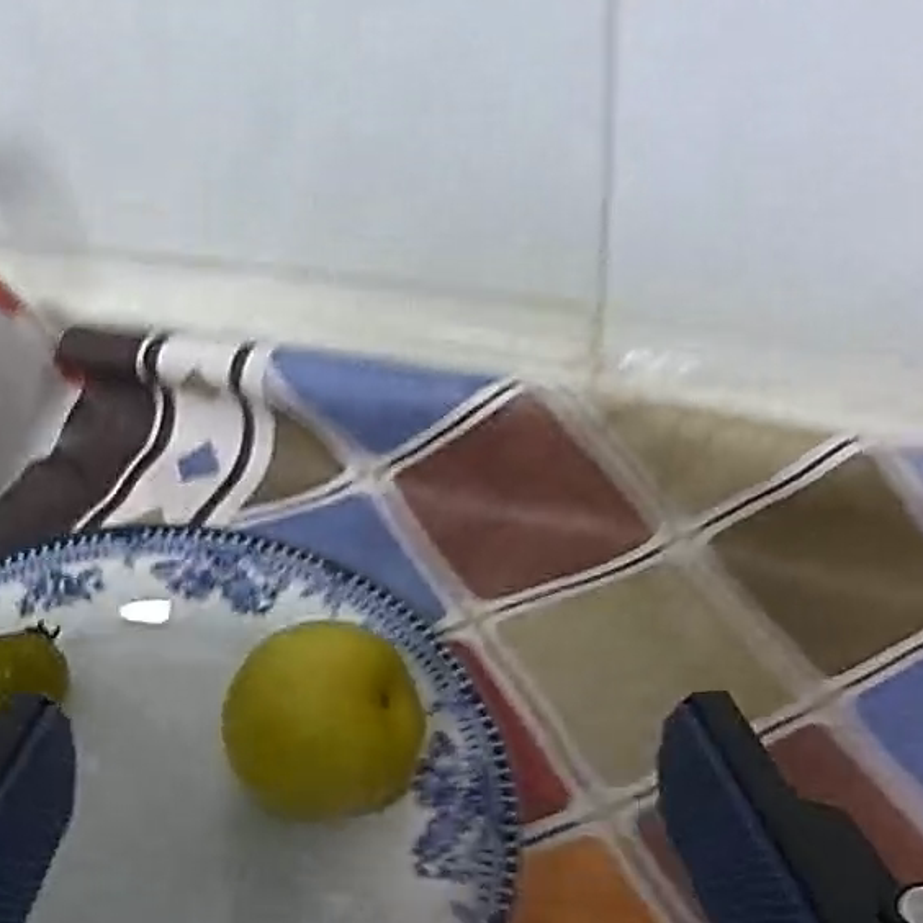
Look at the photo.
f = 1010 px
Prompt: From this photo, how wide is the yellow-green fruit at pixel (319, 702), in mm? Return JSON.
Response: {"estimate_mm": 49}

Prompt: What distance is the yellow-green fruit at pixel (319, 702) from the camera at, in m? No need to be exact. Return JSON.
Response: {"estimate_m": 0.23}

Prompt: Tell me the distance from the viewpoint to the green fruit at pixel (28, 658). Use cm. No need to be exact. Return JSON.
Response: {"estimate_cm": 27}

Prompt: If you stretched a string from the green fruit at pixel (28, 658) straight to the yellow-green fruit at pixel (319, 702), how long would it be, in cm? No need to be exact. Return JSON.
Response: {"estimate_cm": 9}

